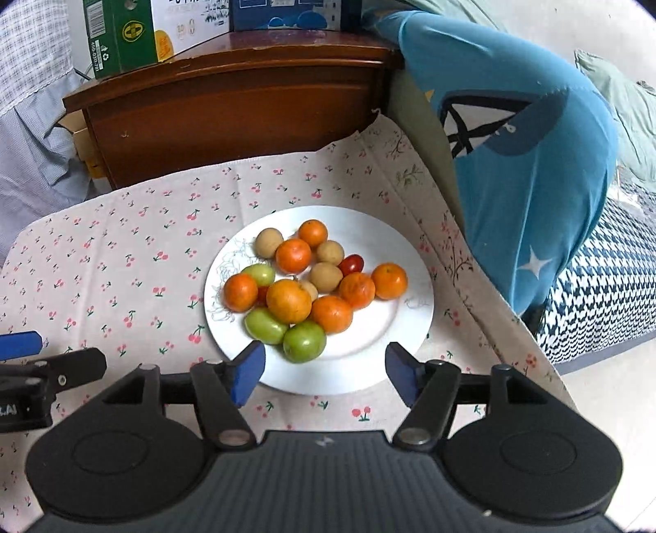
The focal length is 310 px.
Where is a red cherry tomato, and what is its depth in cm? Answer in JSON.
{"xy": [351, 264], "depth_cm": 27.2}
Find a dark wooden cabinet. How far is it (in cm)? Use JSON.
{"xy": [230, 107], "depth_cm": 35.7}
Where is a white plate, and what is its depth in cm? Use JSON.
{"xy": [390, 328], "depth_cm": 24.8}
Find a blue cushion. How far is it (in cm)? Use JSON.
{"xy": [533, 163], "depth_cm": 14.0}
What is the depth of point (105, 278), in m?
0.276
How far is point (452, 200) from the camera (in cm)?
24.5
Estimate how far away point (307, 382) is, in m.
0.214
